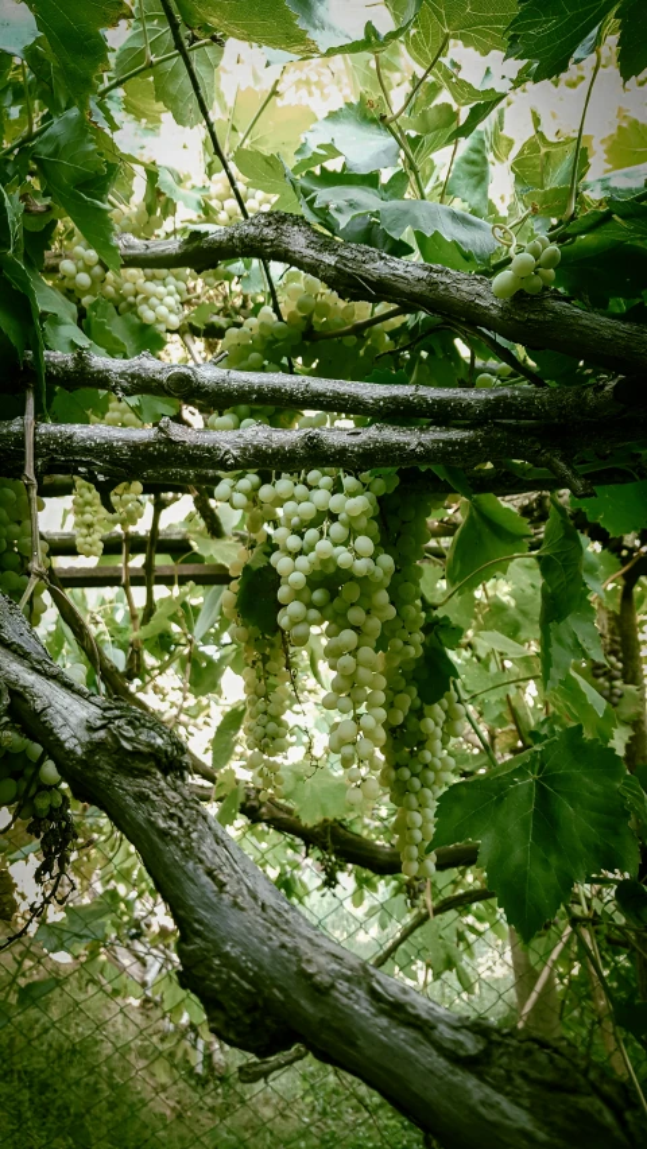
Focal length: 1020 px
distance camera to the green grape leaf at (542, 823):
76.3 centimetres
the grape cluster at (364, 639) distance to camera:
71.9 centimetres
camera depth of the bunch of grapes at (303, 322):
84.7 centimetres
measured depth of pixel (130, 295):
100.8 centimetres
